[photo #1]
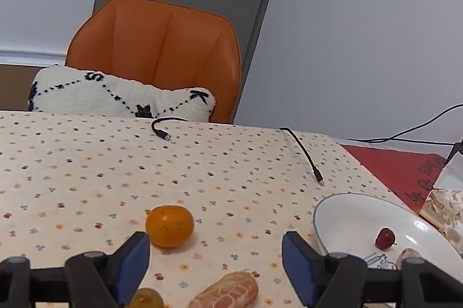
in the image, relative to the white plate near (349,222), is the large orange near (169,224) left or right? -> left
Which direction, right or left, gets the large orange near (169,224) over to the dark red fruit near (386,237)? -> right
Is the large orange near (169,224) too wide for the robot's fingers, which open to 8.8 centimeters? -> no
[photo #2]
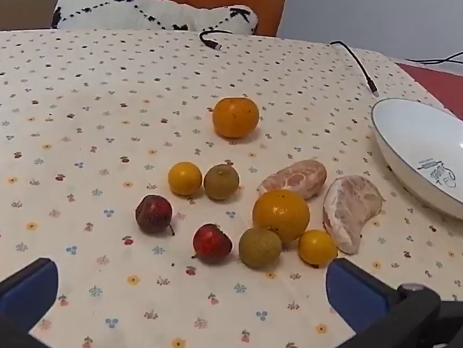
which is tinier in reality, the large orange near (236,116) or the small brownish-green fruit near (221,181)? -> the small brownish-green fruit
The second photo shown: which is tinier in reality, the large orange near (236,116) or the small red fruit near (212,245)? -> the small red fruit
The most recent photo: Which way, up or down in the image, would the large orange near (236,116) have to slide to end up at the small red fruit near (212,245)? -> down
